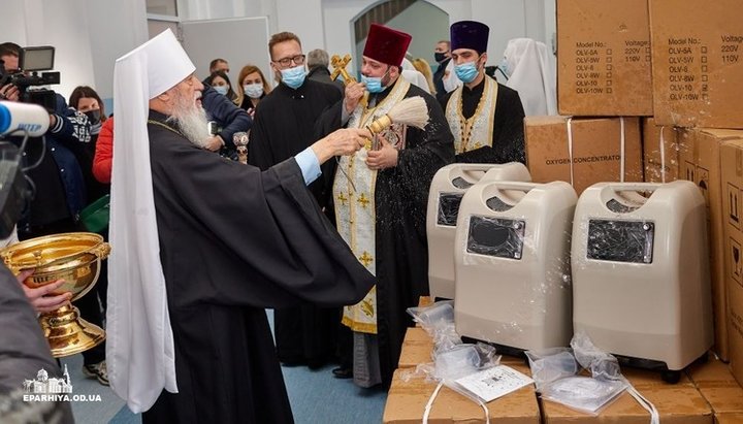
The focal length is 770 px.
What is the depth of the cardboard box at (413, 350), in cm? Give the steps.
Opposite edges: (415, 326), (415, 366)
Actual span ≈ 10.1 cm
Span in the image = 366 - 326 = 40 px
Depth = focal length × actual span / span in the image = 770 × 10.1 / 40 = 194.4 cm
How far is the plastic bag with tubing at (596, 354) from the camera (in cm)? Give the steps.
Opposite edges: (571, 341), (622, 380)
Actual span ≈ 13.6 cm
Span in the image = √((622 - 571)² + (380 - 341)²) = 64 px
Depth = focal length × actual span / span in the image = 770 × 13.6 / 64 = 163.6 cm
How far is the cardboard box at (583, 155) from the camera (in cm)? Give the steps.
Opposite edges: (526, 156), (642, 156)
Actual span ≈ 32.1 cm
Span in the image = 642 - 526 = 116 px
Depth = focal length × actual span / span in the image = 770 × 32.1 / 116 = 213.1 cm
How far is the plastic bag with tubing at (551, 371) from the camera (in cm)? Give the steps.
Opposite edges: (531, 373), (576, 360)
Actual span ≈ 10.2 cm
Span in the image = √((576 - 531)² + (373 - 360)²) = 47 px
Depth = focal length × actual span / span in the image = 770 × 10.2 / 47 = 167.1 cm
